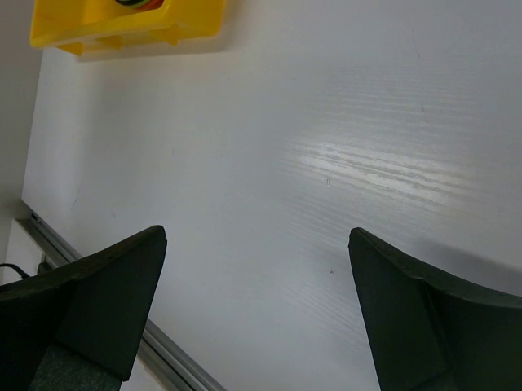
How much distance separates the camera from the plastic bin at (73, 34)? Roughly is fine.
=> 38 cm.
In this wrist-cam shot, is the plastic bin on the left or the right side of the fingers?
=> Left.
